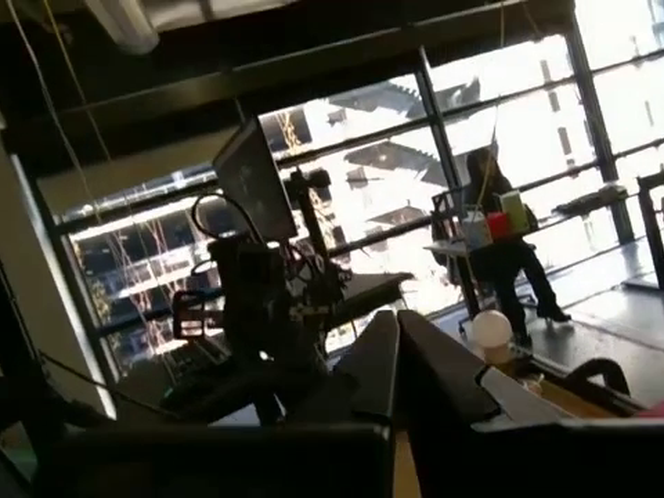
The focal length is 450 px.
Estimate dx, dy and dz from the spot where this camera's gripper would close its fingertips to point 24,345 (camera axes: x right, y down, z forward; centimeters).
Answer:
(-43.8, 11.3, 52.7)

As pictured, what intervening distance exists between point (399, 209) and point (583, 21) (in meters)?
2.598

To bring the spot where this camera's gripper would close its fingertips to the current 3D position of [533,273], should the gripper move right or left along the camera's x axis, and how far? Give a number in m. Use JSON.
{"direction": "right", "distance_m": 1.372}

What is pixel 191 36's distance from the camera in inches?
138.84

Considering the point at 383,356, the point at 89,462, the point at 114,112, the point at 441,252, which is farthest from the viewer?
the point at 114,112

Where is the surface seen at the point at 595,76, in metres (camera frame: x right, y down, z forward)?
(2.531, -1.656, 4.118)

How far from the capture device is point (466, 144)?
396.2 centimetres

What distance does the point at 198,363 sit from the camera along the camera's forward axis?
1.186 meters

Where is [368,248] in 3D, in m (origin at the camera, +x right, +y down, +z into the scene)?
(0.313, -0.006, 3.738)

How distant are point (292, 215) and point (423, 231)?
2.828 metres

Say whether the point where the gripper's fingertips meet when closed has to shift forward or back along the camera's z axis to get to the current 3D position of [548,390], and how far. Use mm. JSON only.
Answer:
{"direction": "forward", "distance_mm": 562}

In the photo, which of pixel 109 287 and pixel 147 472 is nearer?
pixel 147 472

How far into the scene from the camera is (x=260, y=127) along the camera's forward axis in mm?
1112

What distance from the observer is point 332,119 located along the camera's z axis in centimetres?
377.0

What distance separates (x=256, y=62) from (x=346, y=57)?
0.731 metres

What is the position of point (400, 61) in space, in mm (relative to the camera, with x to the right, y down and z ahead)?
(595, -1618, 3828)

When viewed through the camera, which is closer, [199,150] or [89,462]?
[89,462]

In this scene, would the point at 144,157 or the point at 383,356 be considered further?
the point at 144,157

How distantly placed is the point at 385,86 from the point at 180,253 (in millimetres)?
2209

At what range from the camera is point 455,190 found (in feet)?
11.332

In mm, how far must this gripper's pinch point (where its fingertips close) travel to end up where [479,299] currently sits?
3076

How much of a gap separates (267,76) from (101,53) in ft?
4.023

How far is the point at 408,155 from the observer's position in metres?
3.850

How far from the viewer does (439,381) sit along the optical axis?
6.8 cm

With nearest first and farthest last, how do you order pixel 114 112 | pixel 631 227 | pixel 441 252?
pixel 441 252 < pixel 114 112 < pixel 631 227

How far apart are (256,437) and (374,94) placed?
401.7cm

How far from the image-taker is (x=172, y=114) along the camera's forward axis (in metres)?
3.604
